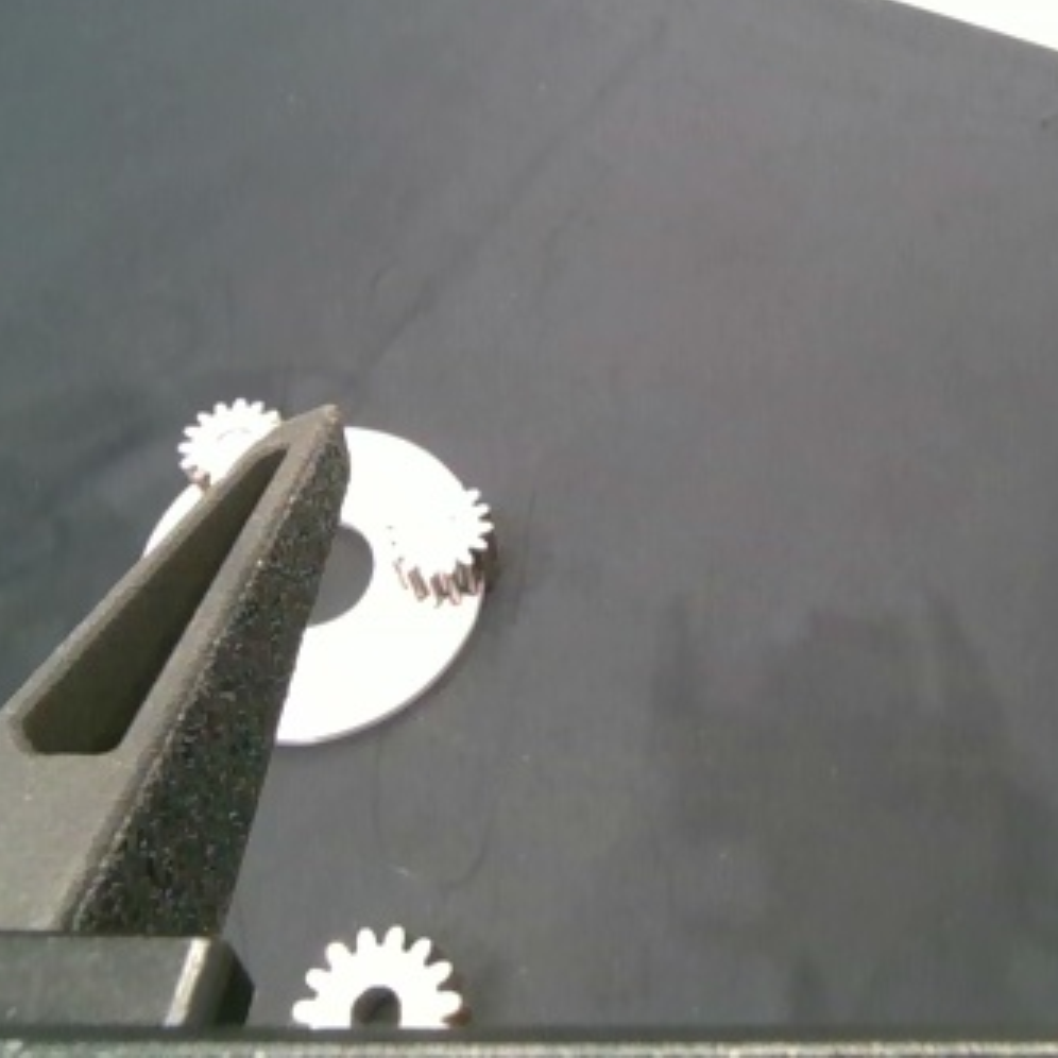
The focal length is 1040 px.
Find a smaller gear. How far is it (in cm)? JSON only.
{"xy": [438, 546], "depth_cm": 40.3}
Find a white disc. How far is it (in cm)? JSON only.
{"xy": [374, 658], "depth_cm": 40.3}
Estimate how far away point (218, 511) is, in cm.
10.4
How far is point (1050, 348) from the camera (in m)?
0.505
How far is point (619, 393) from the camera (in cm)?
48.4
